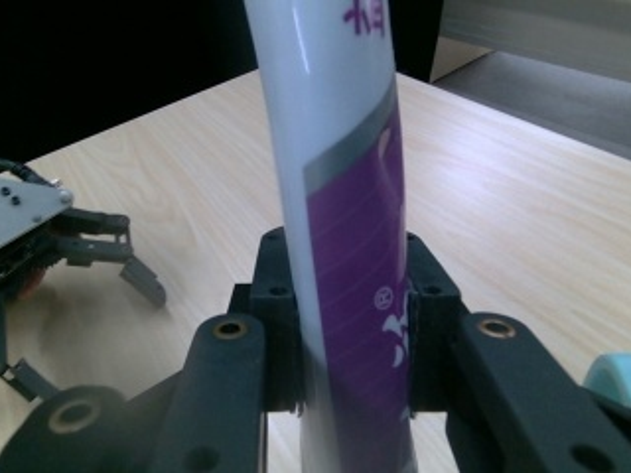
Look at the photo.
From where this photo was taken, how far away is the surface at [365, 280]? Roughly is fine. approx. 7 centimeters
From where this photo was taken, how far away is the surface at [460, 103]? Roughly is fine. approx. 49 centimeters
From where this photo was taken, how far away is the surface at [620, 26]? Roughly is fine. approx. 124 centimeters
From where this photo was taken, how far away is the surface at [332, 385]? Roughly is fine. approx. 7 centimeters
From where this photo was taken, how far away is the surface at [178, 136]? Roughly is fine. approx. 52 centimeters
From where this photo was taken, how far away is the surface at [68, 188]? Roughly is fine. approx. 47 centimeters
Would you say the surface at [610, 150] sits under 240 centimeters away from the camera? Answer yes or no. yes
